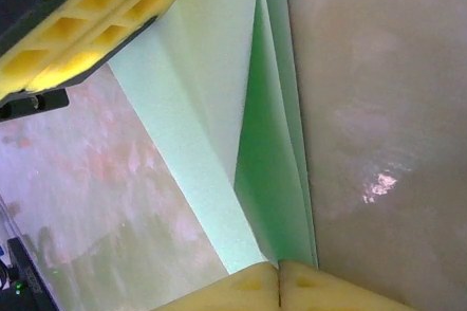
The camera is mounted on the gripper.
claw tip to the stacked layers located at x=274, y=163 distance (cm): 3
